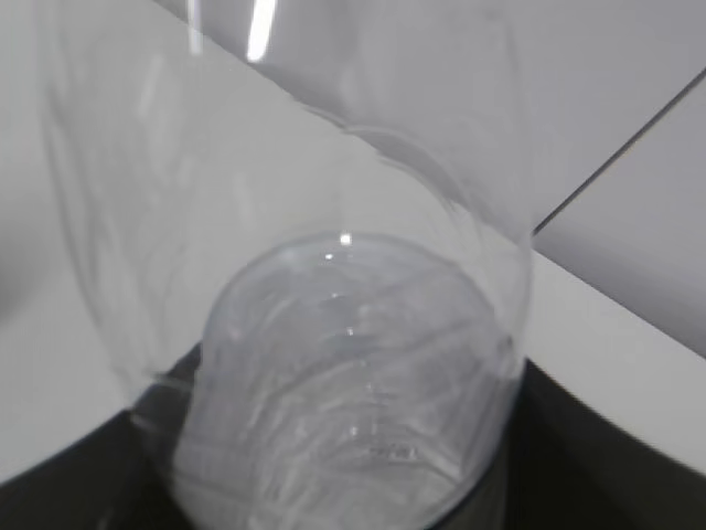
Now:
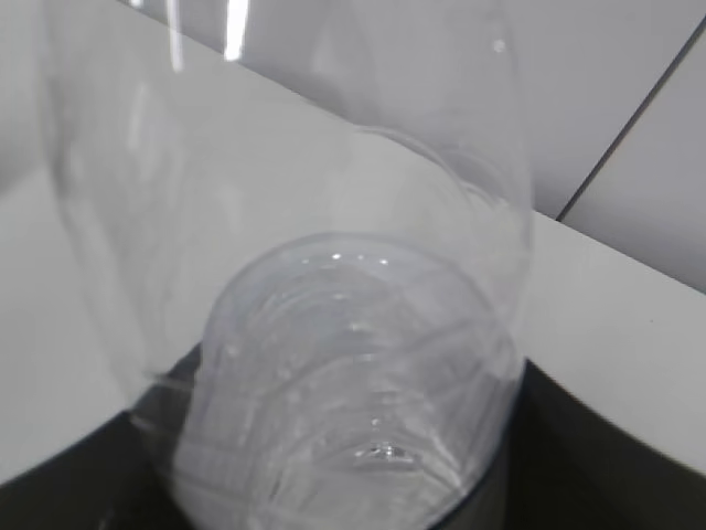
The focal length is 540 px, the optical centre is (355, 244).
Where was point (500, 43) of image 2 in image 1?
[499, 65]
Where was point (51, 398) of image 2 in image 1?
[9, 383]
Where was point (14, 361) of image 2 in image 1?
out of view
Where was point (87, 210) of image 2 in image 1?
[53, 179]
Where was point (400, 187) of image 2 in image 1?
[382, 191]
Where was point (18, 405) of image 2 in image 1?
out of view
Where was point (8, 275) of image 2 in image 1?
out of view
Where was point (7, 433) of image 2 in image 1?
out of view
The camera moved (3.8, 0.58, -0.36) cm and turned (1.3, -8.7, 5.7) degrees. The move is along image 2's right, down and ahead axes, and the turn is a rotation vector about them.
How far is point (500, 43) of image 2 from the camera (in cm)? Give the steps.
Match in image 1: (499, 65)
Lens distortion: small
Without the rotation = (499, 65) rotated by (-1.3, 8.7, -5.7) degrees = (570, 52)
Shift in x = 570 − 500 = 70 px
Pixels from centre = 570 − 355 = 215 px
Depth = (focal length × move right − pixels from centre × move ahead) / shift = (540 × 3.8 − 215 × (-0.36)) / 70 = (2052 − (-77.4)) / 70 = 2129.4 / 70 = 30.4 cm
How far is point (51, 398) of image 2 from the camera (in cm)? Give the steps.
Match in image 1: (9, 383)
Lens distortion: small
Without the rotation = (9, 383) rotated by (-1.3, 8.7, -5.7) degrees = (128, 412)
Shift in x = 128 − 51 = 77 px
Pixels from centre = 128 − 355 = -227 px
Depth = (focal length × move right − pixels from centre × move ahead) / shift = (540 × 3.8 − (-227) × (-0.36)) / 77 = (2052 − 81.72) / 77 = 1970.28 / 77 = 25.6 cm
